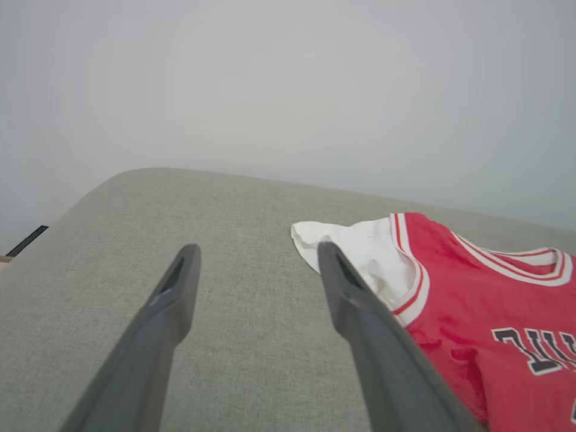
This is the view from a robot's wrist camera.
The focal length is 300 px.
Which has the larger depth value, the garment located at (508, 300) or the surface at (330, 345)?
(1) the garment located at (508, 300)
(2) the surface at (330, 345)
(1) the garment located at (508, 300)
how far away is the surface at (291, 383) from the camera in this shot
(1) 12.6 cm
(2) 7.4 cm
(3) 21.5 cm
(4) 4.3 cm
(3) 21.5 cm
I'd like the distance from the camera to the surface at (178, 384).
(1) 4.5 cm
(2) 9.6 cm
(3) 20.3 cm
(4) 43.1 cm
(3) 20.3 cm
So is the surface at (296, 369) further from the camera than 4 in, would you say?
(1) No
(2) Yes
(2) Yes
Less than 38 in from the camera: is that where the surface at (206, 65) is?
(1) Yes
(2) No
(1) Yes
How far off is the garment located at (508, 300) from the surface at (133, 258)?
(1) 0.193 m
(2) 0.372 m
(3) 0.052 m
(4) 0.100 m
(2) 0.372 m
